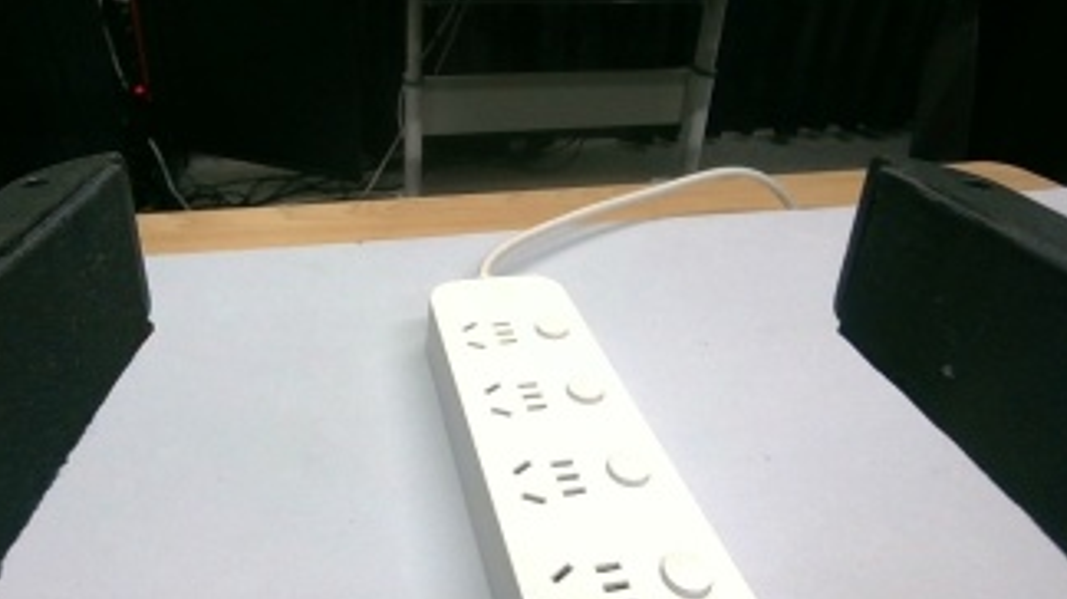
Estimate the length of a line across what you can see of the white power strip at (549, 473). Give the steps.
Real span ≈ 7.6 cm
Endpoints: (473, 521), (641, 416)
Span in the image = √((641 - 473)² + (521 - 416)²) = 198 px
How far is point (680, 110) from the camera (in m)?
1.978
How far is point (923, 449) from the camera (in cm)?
30.4
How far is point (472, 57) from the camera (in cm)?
224.4
